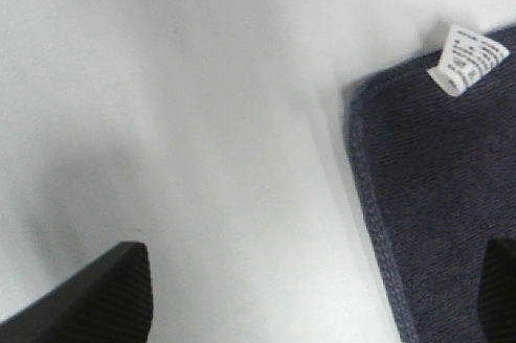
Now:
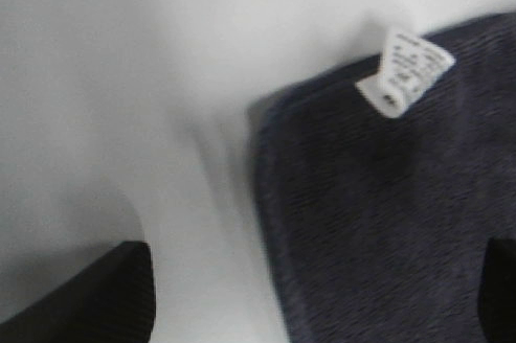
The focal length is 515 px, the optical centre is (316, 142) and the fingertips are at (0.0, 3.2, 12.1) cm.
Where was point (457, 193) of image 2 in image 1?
out of view
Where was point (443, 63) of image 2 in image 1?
[497, 53]
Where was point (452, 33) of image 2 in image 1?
[513, 30]
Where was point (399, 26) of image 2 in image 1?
[460, 25]
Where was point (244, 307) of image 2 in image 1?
[344, 238]
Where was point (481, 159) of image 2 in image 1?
out of view
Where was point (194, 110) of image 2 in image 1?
[302, 89]
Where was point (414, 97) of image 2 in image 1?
[471, 80]
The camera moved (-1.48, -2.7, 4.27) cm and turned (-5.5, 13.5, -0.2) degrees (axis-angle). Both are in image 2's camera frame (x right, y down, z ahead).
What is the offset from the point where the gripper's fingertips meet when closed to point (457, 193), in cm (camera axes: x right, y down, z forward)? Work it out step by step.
Match in image 1: out of view, so can't triangulate
Depth by eye ≈ 16.4 cm
Right of the camera = (x − centre x) × depth / focal length = (457 − 316) × 16.4 / 515 = 4.5 cm
Down from the camera = (y − centre y) × depth / focal length = (193 − 142) × 16.4 / 515 = 1.6 cm
From the fingertips = (right, down, depth) − fingertips = (4.5, 1.6, 16.4) − (0.0, 3.2, 12.1) = (4.5, -1.6, 4.3) cm
Between the fingers? no
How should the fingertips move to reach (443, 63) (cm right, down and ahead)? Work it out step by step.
Match in image 1: (497, 53)
Lens distortion: small
Without the rotation = (497, 53) rotated by (5.5, -13.5, 0.2) degrees = (372, 7)
Disparity in x = 372 − 443 = -71 px
Pixels from centre = 372 − 316 = 56 px
Depth = (focal length × move right − pixels from centre × move ahead) / disparity = (515 × (-1.48) − 56 × 4.27) / (-71) = (-762.2 − 239.12) / (-71) = -1001.32 / (-71) = 14.1 cm
Right of the camera = (x − centre x) × depth / focal length = (443 − 316) × 14.1 / 515 = 3.5 cm
Down from the camera = (y − centre y) × depth / focal length = (63 − 142) × 14.1 / 515 = -2.2 cm
From the fingertips = (right, down, depth) − fingertips = (3.5, -2.2, 14.1) − (0.0, 3.2, 12.1) = (3.5, -5.4, 2.0) cm
Between the fingers? no
